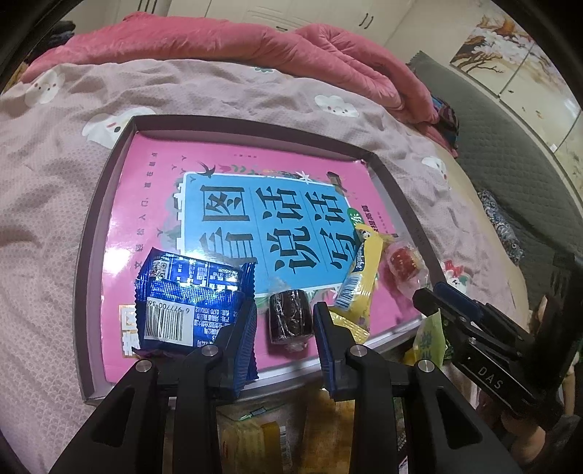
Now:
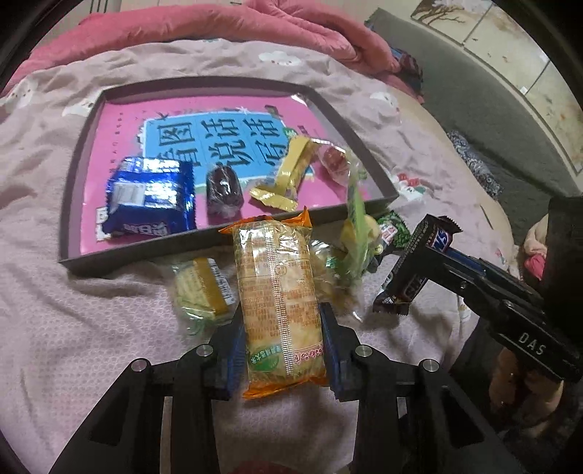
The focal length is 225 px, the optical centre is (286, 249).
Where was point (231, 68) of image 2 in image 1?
[288, 112]
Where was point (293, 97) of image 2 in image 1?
[356, 163]
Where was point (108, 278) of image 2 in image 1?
hidden
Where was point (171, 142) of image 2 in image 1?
[219, 218]
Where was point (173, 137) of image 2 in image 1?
[221, 209]
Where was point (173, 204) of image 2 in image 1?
hidden
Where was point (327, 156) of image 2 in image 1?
[397, 261]
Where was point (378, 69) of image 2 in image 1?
[419, 119]
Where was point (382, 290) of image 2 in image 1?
hidden
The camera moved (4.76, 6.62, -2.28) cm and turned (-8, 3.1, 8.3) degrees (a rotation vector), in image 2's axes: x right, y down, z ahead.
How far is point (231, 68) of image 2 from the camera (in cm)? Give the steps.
In image 1: (288, 112)
Lens distortion: too large to triangulate
Depth by eye ≈ 26.7 cm
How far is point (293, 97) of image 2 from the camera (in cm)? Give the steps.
In image 1: (356, 163)
Lens distortion: too large to triangulate
Depth by eye ≈ 28.4 cm
